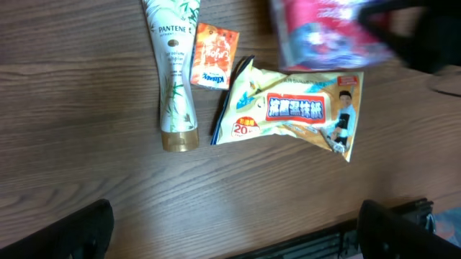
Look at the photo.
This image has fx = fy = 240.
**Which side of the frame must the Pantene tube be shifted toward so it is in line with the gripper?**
Right.

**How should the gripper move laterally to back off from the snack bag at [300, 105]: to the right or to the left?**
Left.

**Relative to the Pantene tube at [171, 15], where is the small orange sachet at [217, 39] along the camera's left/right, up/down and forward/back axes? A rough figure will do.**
Right by 2 inches, down by 1 inch, forward by 1 inch.

